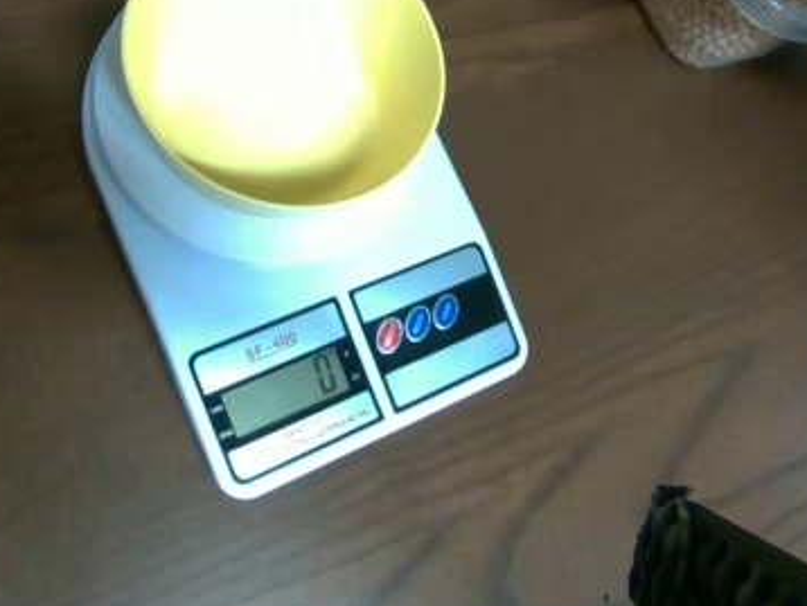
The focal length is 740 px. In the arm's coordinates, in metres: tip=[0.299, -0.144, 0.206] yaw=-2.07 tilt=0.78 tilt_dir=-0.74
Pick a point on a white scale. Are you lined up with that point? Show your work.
White scale: at (327, 345)
Where the gripper would land if lowered vertically: (171, 516)
Error right in the image ≈ 0.058 m
Error up in the image ≈ 0.068 m
Image right, in the arm's axes = (cos(yaw), sin(yaw)) = (cos(-2.07), sin(-2.07)) = (-0.479, -0.878)
Image up, in the arm's axes = (-sin(yaw), cos(yaw)) = (0.878, -0.479)
Move = error right × image right + error up × image up = 0.058 × (-0.479, -0.878) + 0.068 × (0.878, -0.479) = (0.032, -0.083) m
Goal = tip + move = (0.299, -0.144) + (0.032, -0.083) = (0.331, -0.227) m
Length of the move = √(0.032² + (-0.083)²) = 0.089 m
Lined up (within 0.02 m)? 0.089 ≥ 0.02, so no
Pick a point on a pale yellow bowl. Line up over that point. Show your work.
Pale yellow bowl: at (278, 32)
Where the gripper would land if lowered vertically: (171, 516)
Error right in the image ≈ 0.029 m
Error up in the image ≈ 0.193 m
Image right, in the arm's axes = (cos(yaw), sin(yaw)) = (cos(-2.07), sin(-2.07)) = (-0.479, -0.878)
Image up, in the arm's axes = (-sin(yaw), cos(yaw)) = (0.878, -0.479)
Move = error right × image right + error up × image up = 0.029 × (-0.479, -0.878) + 0.193 × (0.878, -0.479) = (0.156, -0.118) m
Goal = tip + move = (0.299, -0.144) + (0.156, -0.118) = (0.455, -0.262) m
Length of the move = √(0.156² + (-0.118)²) = 0.196 m
Lined up to begin with (within 0.02 m)? 0.196 ≥ 0.02, so no
